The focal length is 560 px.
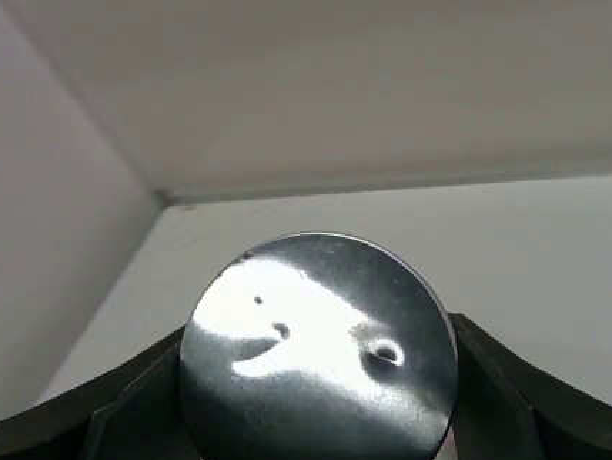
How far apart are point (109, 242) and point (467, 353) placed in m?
0.958

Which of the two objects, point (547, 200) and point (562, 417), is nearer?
point (562, 417)

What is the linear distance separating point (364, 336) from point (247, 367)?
0.95 inches

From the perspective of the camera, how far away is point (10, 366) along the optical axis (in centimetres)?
84.0

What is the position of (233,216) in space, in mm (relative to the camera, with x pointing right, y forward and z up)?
(-113, 895, 20)

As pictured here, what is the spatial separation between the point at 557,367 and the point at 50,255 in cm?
75.4

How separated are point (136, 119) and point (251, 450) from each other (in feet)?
2.930

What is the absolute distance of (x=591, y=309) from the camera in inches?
20.70

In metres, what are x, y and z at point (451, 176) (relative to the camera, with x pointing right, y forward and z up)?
(0.195, 0.743, 0.071)

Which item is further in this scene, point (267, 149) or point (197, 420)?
point (267, 149)

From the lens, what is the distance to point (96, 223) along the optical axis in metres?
0.976

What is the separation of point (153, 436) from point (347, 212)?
2.259ft

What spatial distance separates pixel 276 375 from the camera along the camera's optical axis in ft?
0.360

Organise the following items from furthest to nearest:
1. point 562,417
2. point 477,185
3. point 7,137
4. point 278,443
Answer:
point 7,137 > point 477,185 > point 278,443 > point 562,417

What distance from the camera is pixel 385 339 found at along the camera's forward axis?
0.108m

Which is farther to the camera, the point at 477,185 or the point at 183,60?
the point at 183,60

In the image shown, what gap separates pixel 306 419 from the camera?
0.348ft

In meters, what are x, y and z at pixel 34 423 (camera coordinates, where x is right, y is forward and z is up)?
(-0.039, 0.083, -0.028)

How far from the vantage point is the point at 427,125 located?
2.346 feet

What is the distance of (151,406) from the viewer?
0.103 meters

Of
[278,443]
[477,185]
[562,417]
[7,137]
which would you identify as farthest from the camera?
[7,137]

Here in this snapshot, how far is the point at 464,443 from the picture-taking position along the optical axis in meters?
0.120

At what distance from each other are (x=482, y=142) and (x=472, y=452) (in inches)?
25.18
